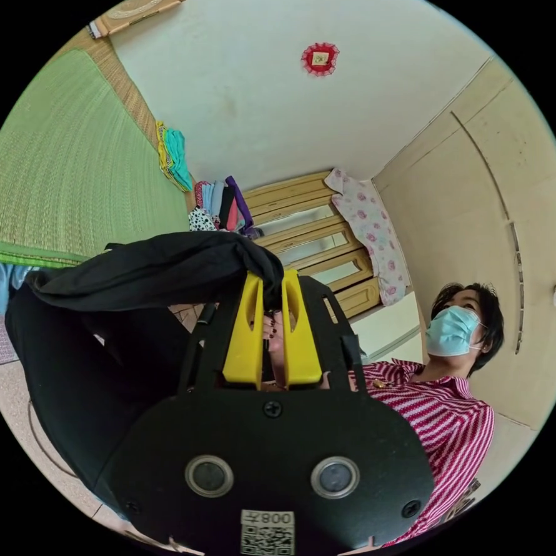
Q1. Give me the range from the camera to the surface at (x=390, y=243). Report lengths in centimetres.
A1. 181.7 centimetres.

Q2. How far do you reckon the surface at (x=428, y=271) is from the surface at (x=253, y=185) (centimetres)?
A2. 260.9 centimetres.

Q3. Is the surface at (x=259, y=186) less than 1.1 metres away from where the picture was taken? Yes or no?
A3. No.

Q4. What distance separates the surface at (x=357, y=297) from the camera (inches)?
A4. 71.2 inches.

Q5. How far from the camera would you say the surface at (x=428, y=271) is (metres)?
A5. 1.962 metres.

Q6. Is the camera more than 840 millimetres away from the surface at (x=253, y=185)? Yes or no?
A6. Yes.

